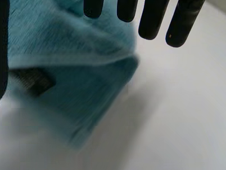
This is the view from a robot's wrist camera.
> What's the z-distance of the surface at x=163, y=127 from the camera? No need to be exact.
33 centimeters.
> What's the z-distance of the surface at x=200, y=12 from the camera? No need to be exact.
56 centimeters.
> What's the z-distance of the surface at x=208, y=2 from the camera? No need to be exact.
61 centimeters.
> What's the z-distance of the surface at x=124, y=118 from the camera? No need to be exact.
31 centimeters.
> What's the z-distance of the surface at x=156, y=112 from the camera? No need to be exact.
34 centimeters.
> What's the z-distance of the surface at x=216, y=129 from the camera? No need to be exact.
36 centimeters.
